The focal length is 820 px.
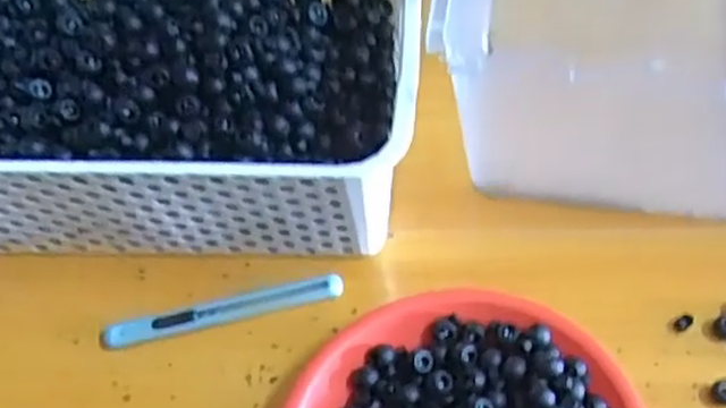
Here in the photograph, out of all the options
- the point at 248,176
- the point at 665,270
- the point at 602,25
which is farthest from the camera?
the point at 602,25

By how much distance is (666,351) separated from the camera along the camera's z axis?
0.46 m

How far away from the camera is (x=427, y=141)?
539mm

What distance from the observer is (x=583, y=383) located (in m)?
0.42

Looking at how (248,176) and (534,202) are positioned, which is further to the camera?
(534,202)

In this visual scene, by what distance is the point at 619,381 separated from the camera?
1.399 feet

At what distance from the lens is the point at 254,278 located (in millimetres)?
519

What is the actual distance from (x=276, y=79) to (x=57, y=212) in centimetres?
14.1

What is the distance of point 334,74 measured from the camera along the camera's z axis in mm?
528

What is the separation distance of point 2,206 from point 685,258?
1.282 ft

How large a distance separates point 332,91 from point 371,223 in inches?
3.73

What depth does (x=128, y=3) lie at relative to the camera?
1.808 ft

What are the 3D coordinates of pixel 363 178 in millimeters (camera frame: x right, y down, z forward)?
(1, -12, 425)

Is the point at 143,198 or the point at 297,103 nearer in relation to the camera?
the point at 143,198

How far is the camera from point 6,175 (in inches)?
17.79

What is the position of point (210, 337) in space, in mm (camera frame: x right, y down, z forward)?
(-87, 78, 490)

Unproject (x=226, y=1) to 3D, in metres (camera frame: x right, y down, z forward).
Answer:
(-0.080, -0.121, 0.531)

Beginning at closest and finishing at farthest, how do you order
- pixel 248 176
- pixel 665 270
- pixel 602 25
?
1. pixel 248 176
2. pixel 665 270
3. pixel 602 25

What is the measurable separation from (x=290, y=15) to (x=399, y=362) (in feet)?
0.76

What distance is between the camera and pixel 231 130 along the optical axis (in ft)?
1.62

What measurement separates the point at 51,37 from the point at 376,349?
0.28 meters
